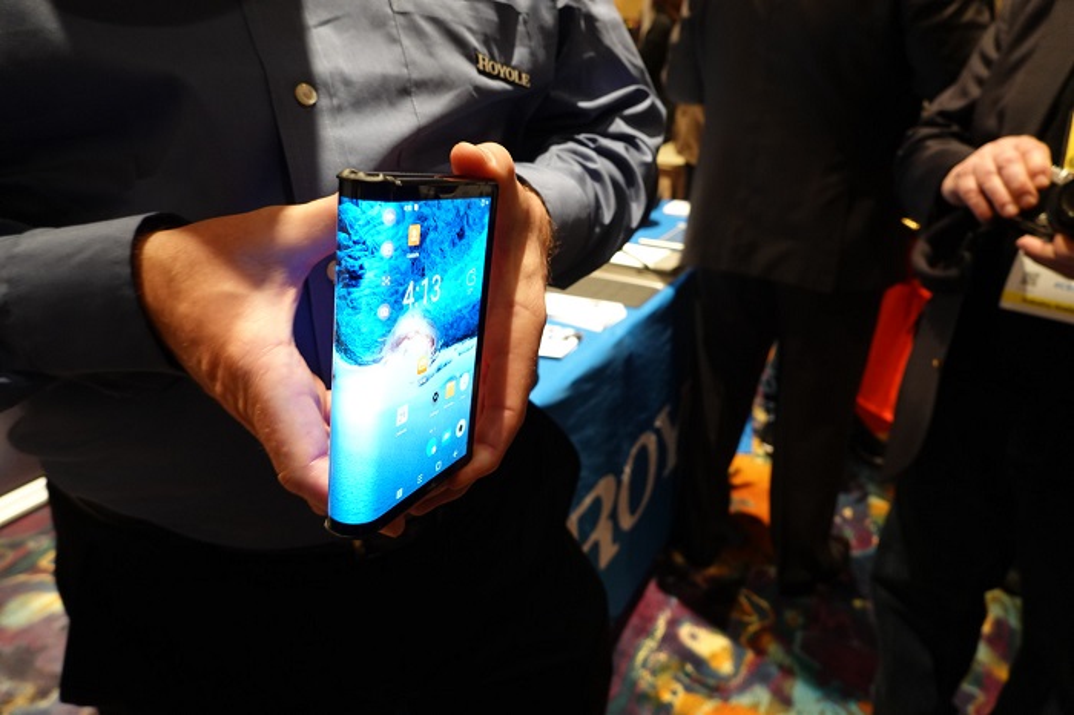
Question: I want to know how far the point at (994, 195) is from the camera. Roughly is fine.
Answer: 1.1 m

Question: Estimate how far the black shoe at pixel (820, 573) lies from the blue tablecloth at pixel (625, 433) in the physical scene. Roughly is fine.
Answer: 0.7 m

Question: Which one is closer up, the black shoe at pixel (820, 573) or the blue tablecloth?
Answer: the blue tablecloth

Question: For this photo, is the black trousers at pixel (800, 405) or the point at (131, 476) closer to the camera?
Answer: the point at (131, 476)

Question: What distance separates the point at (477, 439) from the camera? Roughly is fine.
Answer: 0.7 m

